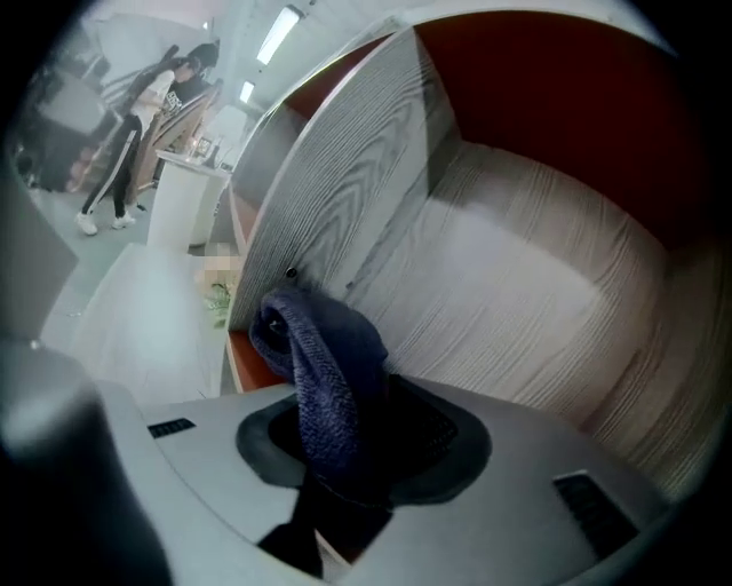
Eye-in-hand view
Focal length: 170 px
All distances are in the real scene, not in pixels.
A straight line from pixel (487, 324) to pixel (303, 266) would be 0.155 meters long.
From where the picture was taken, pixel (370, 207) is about 0.134 meters away.
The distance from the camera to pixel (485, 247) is 0.132 meters.
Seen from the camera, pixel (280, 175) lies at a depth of 0.081 meters.
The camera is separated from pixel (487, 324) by 0.124 meters.
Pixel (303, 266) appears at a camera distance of 0.127 meters.
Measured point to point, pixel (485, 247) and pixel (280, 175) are 0.163 meters apart.
